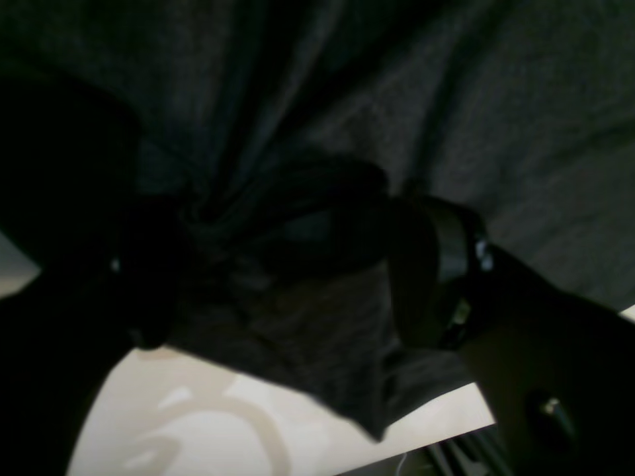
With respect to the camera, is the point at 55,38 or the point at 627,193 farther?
the point at 627,193

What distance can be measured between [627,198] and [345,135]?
15.5 centimetres

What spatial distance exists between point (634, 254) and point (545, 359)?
0.190 meters

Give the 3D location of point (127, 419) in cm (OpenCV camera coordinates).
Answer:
(-8.9, 8.5, 16.1)

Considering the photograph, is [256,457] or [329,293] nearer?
[329,293]

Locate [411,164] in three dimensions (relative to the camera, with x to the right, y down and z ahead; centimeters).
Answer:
(3.1, -2.4, 12.2)

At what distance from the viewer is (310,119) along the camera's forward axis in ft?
0.340

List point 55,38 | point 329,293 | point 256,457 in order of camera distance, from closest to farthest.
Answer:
point 55,38 → point 329,293 → point 256,457

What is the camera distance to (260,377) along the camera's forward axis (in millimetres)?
152

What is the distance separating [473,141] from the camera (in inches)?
5.20

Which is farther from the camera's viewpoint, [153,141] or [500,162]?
[500,162]

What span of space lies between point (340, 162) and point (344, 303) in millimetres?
53

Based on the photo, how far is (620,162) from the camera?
16.6 cm

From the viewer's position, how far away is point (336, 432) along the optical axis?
207 millimetres

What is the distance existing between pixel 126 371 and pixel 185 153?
0.345 feet

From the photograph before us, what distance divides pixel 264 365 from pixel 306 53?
0.377ft

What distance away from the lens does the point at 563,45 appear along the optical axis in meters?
0.130

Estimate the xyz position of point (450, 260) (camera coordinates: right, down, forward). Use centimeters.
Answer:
(2.6, 0.5, 7.3)

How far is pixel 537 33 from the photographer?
0.125 m

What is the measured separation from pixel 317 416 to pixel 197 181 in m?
0.151

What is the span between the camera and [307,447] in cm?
20.7

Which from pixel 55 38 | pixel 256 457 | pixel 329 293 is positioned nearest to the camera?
pixel 55 38

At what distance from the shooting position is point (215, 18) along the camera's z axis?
0.311 ft
